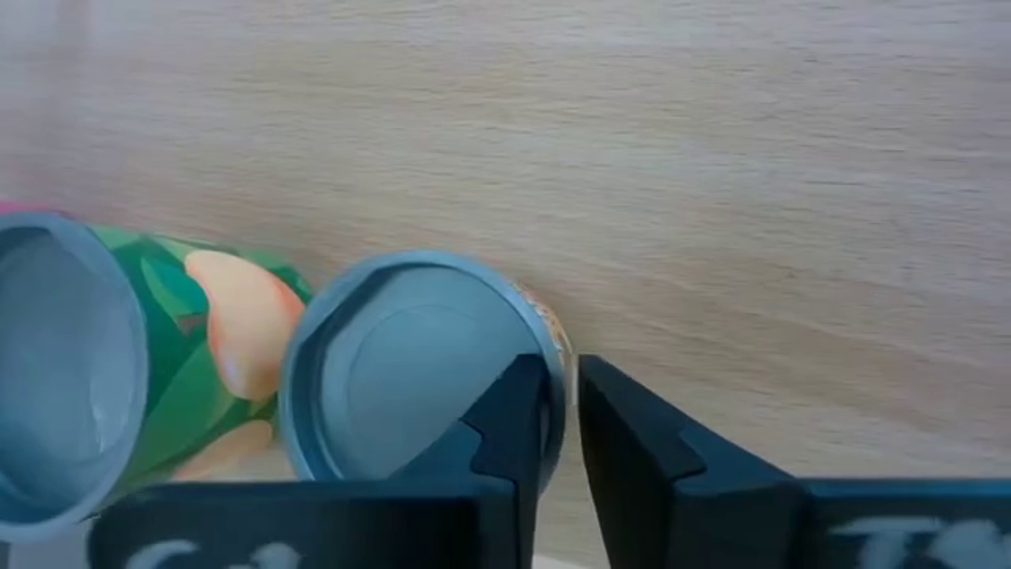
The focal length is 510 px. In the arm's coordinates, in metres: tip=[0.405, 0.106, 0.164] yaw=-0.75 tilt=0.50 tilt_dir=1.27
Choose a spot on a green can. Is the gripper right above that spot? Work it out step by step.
Green can: pixel (149, 318)
Spot straight below the gripper: (557, 378)
Offset right in the picture ~ -0.072 m
Offset up in the picture ~ 0.012 m
Picture right, in the arm's axes = (cos(yaw), sin(yaw)) = (cos(-0.75), sin(-0.75)) = (0.732, -0.682)
Picture up, in the arm's axes = (-sin(yaw), cos(yaw)) = (0.682, 0.732)
Move = offset right * picture right + offset up * picture up = -0.072 * (0.732, -0.682) + 0.012 * (0.682, 0.732) = (-0.045, 0.058) m
New position = tip + move = (0.405, 0.106) + (-0.045, 0.058) = (0.360, 0.164) m
Length of the move = sqrt((-0.045)**2 + 0.058**2) = 0.073 m
Lined up (within 0.02 m)? 0.073 >= 0.02, so no
